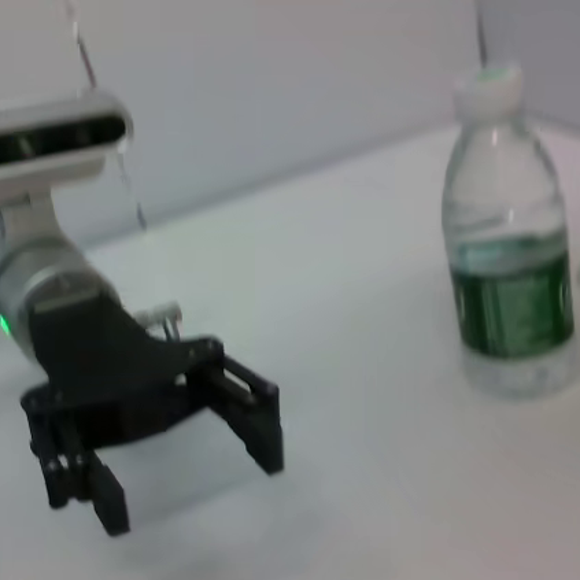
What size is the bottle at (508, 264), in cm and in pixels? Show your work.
True size ≈ 17.8 cm
Opposite edges: (488, 68), (522, 397)
Apparent size = √((522 - 488)² + (397 - 68)²) = 331 px
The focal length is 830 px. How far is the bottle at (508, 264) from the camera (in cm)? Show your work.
Depth = focal length × true size / apparent size = 830 × 17.8 / 331 = 44.6 cm
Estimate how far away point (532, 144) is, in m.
0.41
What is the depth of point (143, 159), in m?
0.87
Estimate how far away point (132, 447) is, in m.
0.53
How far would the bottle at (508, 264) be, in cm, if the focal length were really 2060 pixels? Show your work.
Depth = focal length × true size / apparent size = 2060 × 17.8 / 331 = 110.8 cm
